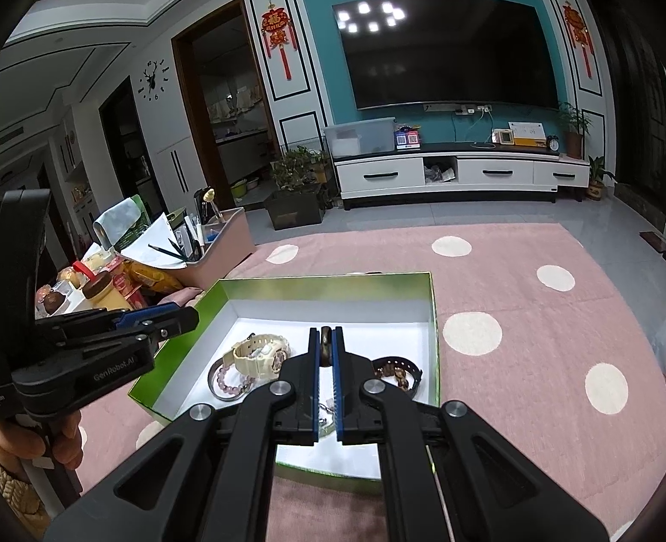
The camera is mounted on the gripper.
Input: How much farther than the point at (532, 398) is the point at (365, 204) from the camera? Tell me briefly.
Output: The point at (365, 204) is farther by 1.71 metres.
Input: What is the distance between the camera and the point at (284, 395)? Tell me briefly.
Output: The camera is 0.08 metres from the point at (284, 395).
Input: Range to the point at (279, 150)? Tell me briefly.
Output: Around 2.04 metres.
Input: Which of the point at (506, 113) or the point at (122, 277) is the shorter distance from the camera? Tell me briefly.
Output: Should be the point at (122, 277).
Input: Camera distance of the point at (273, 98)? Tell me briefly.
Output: Close to 1.79 metres.
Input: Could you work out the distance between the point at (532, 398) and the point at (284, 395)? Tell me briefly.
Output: About 0.25 metres apart.
